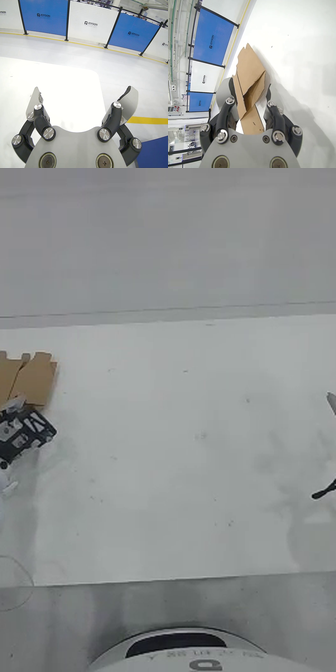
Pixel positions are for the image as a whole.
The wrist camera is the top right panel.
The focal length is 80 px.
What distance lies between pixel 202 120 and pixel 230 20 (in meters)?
4.01

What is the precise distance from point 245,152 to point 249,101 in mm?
128

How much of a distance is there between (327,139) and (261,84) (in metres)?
0.11

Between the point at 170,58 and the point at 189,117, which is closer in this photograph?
the point at 189,117

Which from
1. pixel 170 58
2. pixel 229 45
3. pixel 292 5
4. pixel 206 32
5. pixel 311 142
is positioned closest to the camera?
pixel 311 142

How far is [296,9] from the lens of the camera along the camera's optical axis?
0.12 m

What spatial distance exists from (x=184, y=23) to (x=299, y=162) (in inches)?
226.16

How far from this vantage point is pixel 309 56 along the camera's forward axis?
0.10 meters

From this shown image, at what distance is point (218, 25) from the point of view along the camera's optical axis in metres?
2.07

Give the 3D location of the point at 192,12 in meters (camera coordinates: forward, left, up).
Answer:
(3.261, 2.817, 3.430)

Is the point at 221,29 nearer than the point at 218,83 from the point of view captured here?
Yes

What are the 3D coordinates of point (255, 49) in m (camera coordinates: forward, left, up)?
(0.204, -0.010, 0.091)

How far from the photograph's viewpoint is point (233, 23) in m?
2.12

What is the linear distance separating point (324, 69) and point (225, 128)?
123 millimetres

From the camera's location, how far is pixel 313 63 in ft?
0.32

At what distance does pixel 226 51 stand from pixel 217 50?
1.001 feet

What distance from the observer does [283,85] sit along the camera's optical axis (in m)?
0.13

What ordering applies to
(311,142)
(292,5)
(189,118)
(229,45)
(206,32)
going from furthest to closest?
(189,118), (229,45), (206,32), (292,5), (311,142)

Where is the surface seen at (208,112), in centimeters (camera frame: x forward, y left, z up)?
(362.4, 215.2, -139.0)

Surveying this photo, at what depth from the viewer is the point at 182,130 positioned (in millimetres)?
2991

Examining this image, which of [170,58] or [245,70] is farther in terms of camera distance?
[170,58]

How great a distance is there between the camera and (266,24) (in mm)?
184

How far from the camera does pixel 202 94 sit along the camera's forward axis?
3.09 meters
